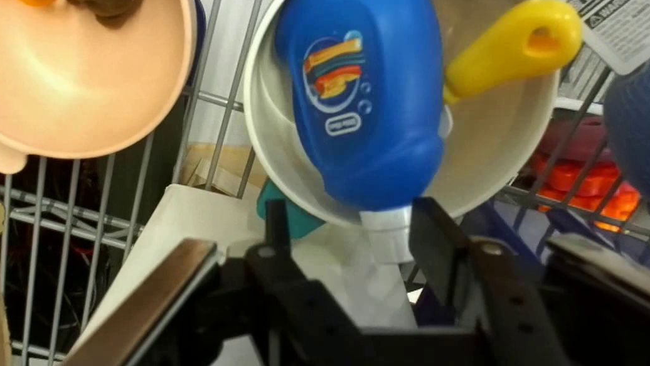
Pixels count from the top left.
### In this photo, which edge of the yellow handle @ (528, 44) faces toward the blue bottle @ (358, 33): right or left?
left

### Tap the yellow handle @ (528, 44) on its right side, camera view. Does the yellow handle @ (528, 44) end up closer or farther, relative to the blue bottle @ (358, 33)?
closer

